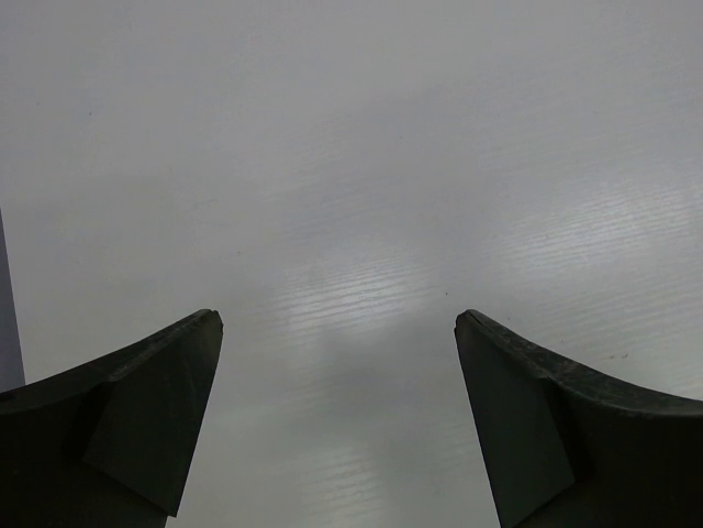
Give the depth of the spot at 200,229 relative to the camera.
272 mm
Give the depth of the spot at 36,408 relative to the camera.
68 mm
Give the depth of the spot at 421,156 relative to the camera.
263 mm
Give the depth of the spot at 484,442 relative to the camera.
122 mm
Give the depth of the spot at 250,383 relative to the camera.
258 mm
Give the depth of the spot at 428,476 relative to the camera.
242 mm
